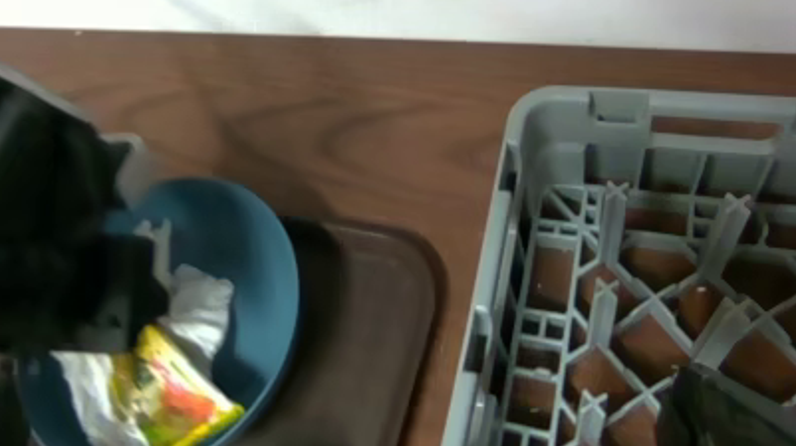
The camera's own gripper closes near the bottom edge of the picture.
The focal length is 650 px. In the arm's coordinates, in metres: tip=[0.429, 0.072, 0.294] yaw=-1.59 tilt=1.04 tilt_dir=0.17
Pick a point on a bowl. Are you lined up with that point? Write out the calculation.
Bowl: pixel (231, 242)
Going straight down, the gripper lands: below the picture
Error right in the picture ≈ -0.164 m
Error up in the picture ≈ 0.198 m
Picture right, in the arm's axes = (cos(yaw), sin(yaw)) = (cos(-1.59), sin(-1.59)) = (-0.019, -1.000)
Picture up, in the arm's axes = (-sin(yaw), cos(yaw)) = (1.000, -0.019)
Move = error right * picture right + error up * picture up = -0.164 * (-0.019, -1.000) + 0.198 * (1.000, -0.019) = (0.201, 0.160) m
New position = tip + move = (0.429, 0.072) + (0.201, 0.160) = (0.630, 0.232) m
Length of the move = sqrt(0.201^2 + 0.160^2) = 0.257 m
Lined up (within 0.02 m)? 0.257 >= 0.02, so no
